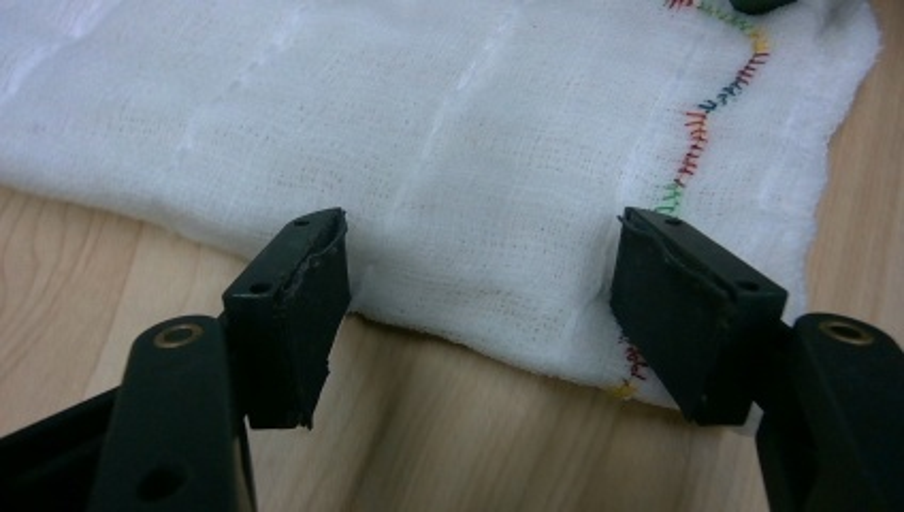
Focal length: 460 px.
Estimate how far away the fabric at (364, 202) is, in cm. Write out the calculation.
Physical size: about 18.1 cm
Edges: (75, 202), (815, 202)
Size in the image = 815 - 75 = 740 px
Depth = focal length * physical size / size in the image = 460 * 18.1 / 740 = 11.3 cm
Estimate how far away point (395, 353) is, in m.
0.105
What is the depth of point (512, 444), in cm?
9.9
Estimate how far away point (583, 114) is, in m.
0.107
